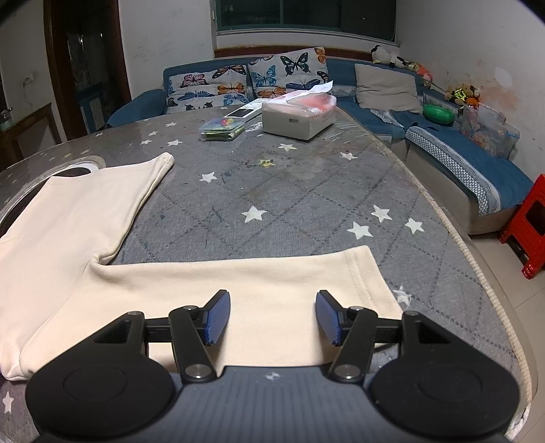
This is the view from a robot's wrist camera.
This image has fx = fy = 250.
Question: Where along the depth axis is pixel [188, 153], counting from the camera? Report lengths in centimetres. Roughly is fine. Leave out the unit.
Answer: 35

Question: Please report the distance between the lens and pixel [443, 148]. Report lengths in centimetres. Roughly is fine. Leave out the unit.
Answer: 114

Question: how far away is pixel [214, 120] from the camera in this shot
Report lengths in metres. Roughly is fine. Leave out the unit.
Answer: 0.41

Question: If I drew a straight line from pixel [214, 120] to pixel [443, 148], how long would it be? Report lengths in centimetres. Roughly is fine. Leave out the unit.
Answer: 133

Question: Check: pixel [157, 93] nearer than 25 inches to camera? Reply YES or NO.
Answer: NO

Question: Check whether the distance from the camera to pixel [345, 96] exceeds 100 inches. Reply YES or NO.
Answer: NO

